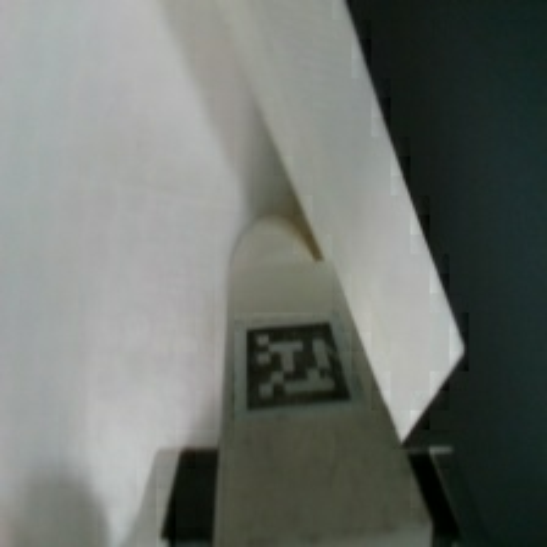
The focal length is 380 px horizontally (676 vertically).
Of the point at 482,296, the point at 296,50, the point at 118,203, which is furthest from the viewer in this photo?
the point at 482,296

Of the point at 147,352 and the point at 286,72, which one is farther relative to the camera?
the point at 147,352

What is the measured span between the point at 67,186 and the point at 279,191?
0.071 metres

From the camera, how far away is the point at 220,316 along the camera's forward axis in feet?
0.470

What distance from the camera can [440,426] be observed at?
0.556ft

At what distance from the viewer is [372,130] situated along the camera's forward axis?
0.364 feet

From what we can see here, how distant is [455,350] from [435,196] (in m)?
0.037

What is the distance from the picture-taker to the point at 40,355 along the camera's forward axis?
13.6 cm

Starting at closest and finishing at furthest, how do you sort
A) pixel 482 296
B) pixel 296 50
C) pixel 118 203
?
pixel 296 50, pixel 118 203, pixel 482 296

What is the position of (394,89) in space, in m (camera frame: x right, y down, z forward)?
(0.042, -0.037, 0.140)

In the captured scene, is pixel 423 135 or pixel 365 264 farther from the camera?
pixel 423 135

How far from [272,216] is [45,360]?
0.085 metres

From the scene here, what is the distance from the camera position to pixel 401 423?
13.1 cm

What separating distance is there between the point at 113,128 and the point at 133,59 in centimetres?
1.4

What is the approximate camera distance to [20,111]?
12.1 cm

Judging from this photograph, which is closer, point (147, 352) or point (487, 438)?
point (147, 352)

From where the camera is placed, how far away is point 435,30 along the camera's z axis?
13.8 cm

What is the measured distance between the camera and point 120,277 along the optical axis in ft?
0.445

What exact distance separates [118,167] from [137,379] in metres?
0.044

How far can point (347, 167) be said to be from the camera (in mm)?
112

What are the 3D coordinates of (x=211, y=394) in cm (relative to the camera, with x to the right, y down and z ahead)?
(-2.6, 2.7, 14.8)

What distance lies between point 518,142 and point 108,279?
15.7cm

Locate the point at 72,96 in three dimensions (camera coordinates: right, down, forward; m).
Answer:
(-0.065, -0.031, 0.123)
